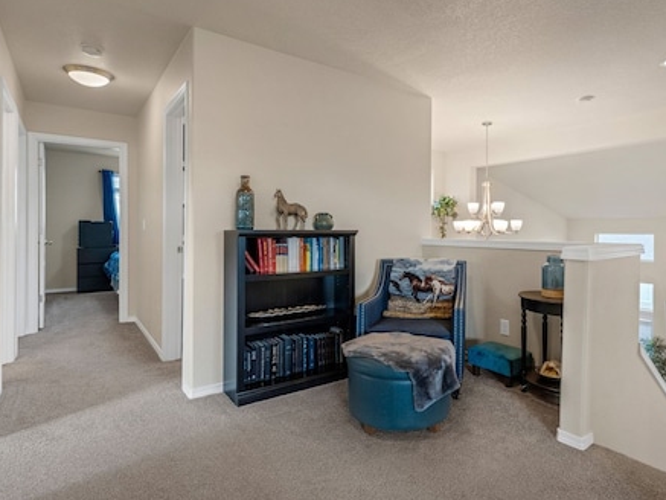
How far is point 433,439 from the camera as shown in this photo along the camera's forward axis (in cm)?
225

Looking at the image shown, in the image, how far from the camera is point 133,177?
17.2ft

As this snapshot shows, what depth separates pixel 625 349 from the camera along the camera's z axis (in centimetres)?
224

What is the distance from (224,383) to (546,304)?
7.45 feet

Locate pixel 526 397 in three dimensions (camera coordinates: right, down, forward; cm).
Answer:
(136, 102, 275)

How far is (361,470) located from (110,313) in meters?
4.85

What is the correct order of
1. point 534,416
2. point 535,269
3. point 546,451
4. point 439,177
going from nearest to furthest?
point 546,451, point 534,416, point 535,269, point 439,177

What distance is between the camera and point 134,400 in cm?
297

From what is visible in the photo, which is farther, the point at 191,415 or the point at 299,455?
the point at 191,415

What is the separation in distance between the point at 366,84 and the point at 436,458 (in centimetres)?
297

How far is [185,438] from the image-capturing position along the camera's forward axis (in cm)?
242

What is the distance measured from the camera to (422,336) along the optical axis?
2.75m

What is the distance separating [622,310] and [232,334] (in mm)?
2450

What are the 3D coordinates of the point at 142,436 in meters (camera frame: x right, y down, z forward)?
(-1.02, 1.02, 2.46)

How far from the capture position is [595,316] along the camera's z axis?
2.09 metres

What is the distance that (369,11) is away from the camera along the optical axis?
247cm

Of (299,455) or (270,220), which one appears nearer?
(299,455)

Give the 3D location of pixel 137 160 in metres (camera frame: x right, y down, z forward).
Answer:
(-2.25, -1.07, 5.14)

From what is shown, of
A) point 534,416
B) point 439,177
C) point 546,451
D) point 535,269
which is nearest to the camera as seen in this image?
point 546,451

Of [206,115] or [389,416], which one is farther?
[206,115]

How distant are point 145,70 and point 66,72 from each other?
0.72 metres

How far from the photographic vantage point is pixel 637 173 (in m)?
4.97

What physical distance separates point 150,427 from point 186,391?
443mm
